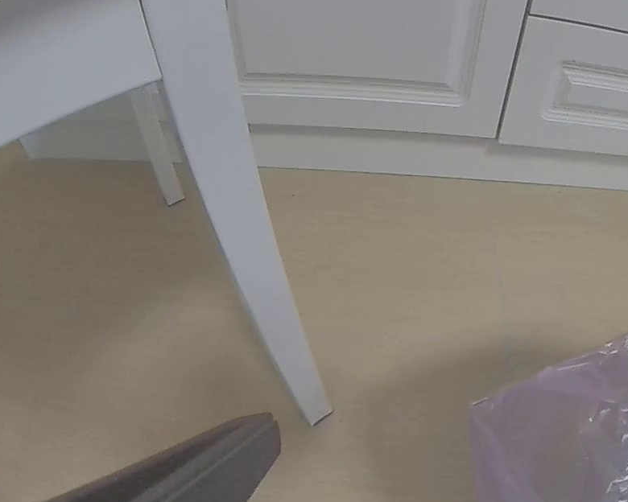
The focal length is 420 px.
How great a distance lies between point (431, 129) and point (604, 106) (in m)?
0.232

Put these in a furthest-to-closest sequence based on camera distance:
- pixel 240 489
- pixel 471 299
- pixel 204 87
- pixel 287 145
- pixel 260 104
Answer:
pixel 287 145
pixel 260 104
pixel 471 299
pixel 204 87
pixel 240 489

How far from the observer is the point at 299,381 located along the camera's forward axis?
1.052 feet

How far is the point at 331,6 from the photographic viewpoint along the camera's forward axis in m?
0.419

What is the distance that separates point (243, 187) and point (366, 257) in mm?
355

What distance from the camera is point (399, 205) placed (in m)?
0.565

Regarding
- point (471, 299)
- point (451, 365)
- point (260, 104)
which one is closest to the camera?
point (451, 365)

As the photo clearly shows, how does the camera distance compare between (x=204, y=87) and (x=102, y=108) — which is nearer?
(x=204, y=87)

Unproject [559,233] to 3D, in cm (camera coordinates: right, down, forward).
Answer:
(32.9, -2.1, 49.7)

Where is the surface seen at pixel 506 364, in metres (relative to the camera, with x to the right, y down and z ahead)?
(0.194, 0.124, 0.400)

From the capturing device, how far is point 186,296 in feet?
1.666

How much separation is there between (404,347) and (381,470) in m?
0.128

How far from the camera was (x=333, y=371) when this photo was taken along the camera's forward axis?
428mm

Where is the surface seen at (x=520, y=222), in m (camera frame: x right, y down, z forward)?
(0.277, -0.038, 0.519)

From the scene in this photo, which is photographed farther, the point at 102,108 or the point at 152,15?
the point at 102,108

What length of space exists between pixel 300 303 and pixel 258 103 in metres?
0.259

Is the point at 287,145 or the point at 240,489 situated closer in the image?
the point at 240,489

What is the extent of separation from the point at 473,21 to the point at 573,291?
0.345m

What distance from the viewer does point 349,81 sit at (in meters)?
0.491

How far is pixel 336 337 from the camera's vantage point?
452 mm

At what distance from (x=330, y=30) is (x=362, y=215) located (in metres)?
0.238

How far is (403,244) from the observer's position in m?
0.522

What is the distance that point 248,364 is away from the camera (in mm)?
444
